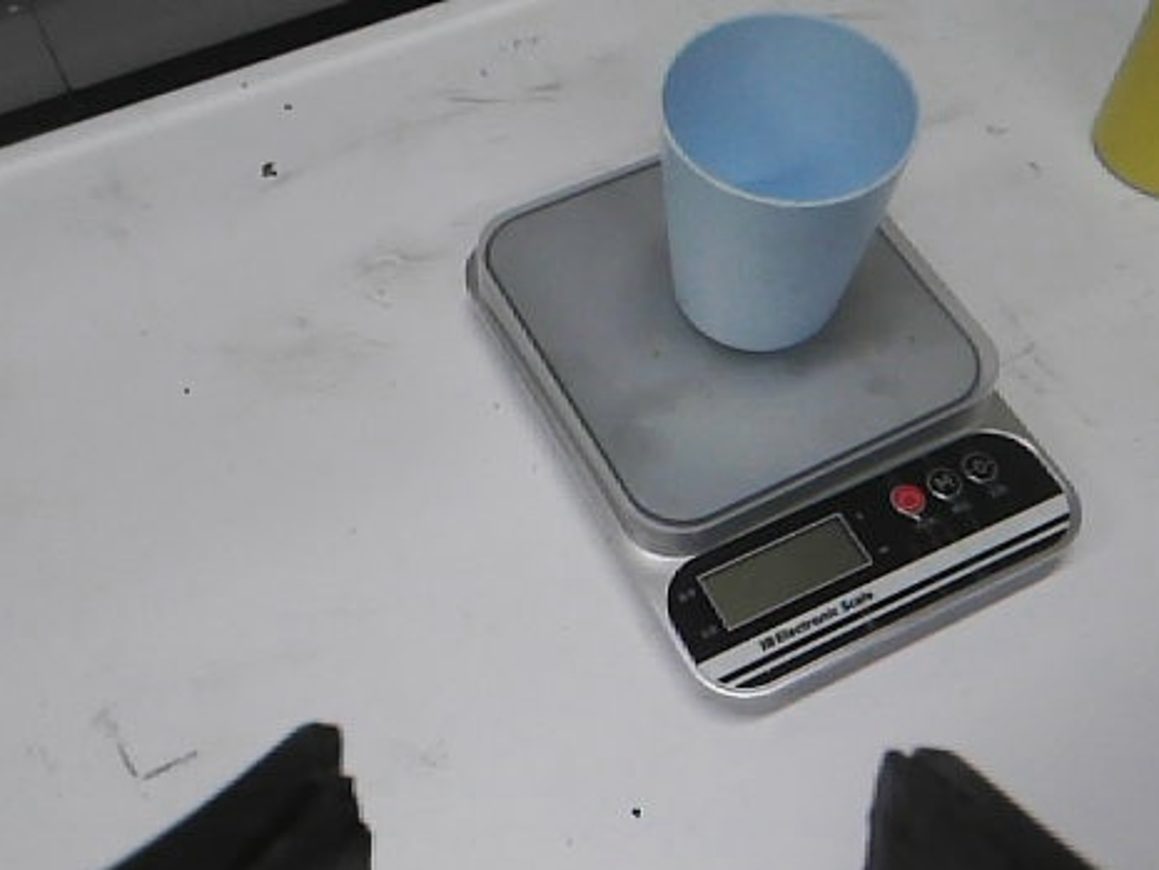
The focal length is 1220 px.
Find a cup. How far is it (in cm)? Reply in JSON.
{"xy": [788, 110], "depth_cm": 38.7}
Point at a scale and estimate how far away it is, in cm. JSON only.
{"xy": [816, 499], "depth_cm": 40.5}
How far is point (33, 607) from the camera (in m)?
0.401
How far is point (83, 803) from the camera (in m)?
0.371
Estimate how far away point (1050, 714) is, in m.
0.395
